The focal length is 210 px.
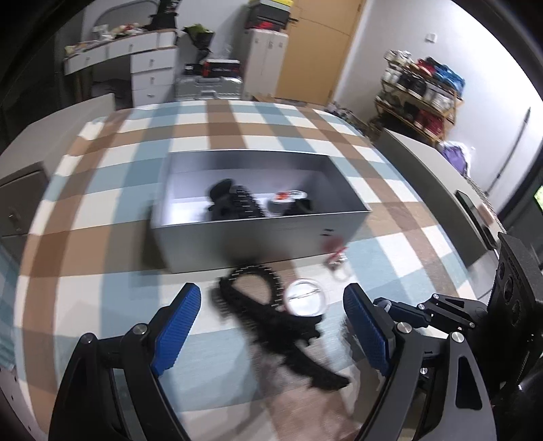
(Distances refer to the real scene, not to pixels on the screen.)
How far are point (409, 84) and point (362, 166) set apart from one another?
130.9 centimetres

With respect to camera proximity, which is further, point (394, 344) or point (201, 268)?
point (201, 268)

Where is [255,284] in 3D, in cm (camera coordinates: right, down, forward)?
(-1.5, 4.6, 18.1)

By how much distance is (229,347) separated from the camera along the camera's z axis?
142mm

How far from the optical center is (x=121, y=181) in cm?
22.3

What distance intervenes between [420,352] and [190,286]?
112mm

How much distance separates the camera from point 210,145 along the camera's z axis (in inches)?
12.20

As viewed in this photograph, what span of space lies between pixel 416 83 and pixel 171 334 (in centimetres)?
167.1

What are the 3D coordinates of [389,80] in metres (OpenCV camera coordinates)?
(0.890, -1.144, 1.079)

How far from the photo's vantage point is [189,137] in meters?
0.316

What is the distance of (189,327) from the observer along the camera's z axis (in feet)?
0.305

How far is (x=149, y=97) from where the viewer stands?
3.770 feet

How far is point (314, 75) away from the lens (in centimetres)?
179.0

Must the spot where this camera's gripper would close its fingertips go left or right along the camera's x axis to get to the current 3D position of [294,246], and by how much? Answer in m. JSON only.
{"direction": "right", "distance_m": 0.021}

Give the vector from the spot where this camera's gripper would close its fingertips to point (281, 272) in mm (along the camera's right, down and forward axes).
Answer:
(9, 3, 64)

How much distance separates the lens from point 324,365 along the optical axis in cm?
14.4

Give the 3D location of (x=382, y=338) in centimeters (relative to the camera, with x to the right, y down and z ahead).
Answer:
(4.4, 4.2, 6.6)

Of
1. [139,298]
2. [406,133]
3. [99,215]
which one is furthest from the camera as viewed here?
[406,133]

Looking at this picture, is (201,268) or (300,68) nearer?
(201,268)

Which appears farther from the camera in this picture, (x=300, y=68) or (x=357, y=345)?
(x=300, y=68)

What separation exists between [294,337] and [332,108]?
228.2cm

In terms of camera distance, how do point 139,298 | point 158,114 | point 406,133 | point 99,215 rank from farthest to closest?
point 406,133 > point 158,114 > point 99,215 > point 139,298

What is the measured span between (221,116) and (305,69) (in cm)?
204.2

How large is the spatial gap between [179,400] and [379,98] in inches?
74.36

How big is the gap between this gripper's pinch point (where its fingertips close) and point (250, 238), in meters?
0.044

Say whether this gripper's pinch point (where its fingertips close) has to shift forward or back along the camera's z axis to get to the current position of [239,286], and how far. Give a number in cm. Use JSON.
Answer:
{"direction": "forward", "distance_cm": 4.6}

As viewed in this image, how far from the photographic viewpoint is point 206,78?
3.389 ft
